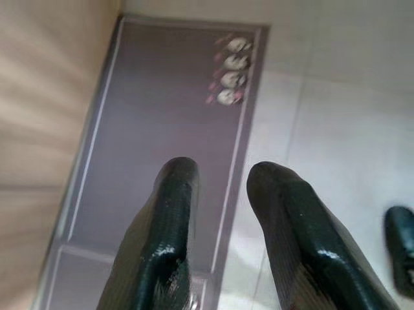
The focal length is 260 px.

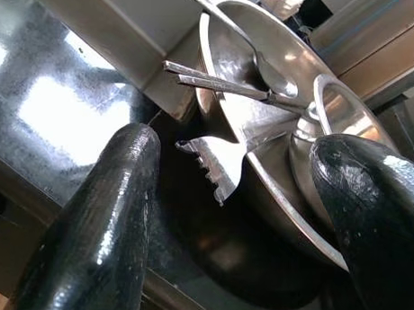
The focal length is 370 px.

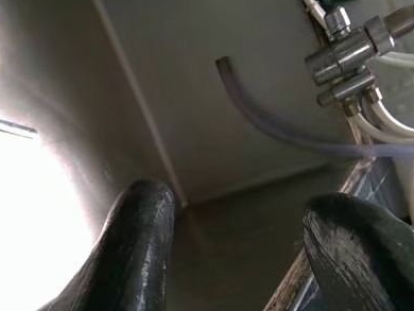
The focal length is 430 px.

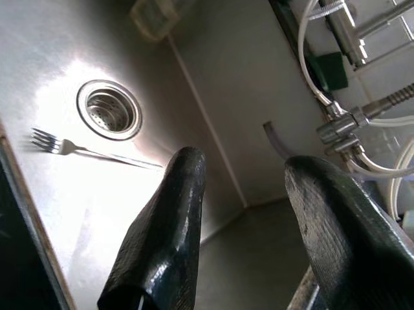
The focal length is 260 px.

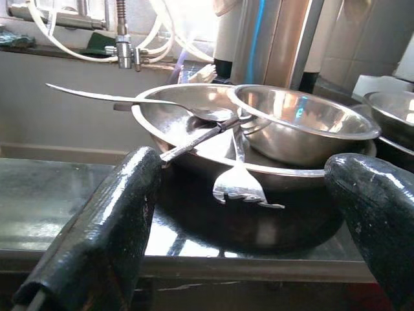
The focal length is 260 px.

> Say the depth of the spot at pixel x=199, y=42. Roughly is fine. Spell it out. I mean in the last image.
five hundred fifty-seven millimetres
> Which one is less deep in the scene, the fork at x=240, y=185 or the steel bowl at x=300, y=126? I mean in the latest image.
the fork
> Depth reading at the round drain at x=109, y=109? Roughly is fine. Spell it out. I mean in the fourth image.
four hundred twenty-three millimetres
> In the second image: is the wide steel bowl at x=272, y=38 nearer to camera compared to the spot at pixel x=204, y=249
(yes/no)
no
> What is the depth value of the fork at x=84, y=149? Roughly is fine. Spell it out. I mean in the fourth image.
three hundred forty-seven millimetres
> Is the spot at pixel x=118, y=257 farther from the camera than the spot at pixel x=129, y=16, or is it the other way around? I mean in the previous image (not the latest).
the spot at pixel x=129, y=16
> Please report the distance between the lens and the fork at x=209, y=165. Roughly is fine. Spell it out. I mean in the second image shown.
one hundred forty-four millimetres
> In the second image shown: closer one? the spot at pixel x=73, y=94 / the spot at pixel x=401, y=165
the spot at pixel x=401, y=165
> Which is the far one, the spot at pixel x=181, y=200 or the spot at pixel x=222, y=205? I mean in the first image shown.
the spot at pixel x=222, y=205
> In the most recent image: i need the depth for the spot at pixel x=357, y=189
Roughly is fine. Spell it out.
seventy-nine millimetres
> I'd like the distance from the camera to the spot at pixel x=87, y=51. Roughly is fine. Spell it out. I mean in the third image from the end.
four hundred seventy-four millimetres
